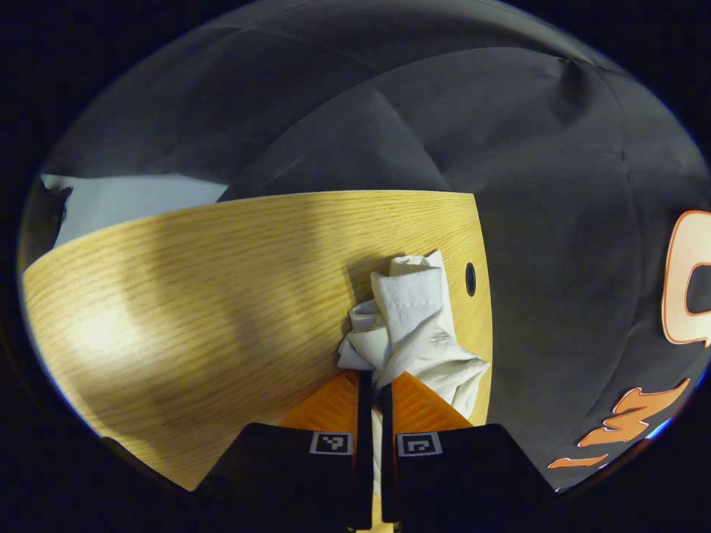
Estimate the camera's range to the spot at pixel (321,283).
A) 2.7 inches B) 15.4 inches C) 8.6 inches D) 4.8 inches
D
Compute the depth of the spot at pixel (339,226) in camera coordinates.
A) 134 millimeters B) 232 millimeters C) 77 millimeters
A
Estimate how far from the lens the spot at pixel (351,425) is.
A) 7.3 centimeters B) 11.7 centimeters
A
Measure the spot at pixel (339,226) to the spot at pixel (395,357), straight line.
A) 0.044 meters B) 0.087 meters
B
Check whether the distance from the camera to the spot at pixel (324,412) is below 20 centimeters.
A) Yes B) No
A
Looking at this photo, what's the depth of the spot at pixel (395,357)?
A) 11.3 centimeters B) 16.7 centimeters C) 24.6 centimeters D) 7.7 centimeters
A
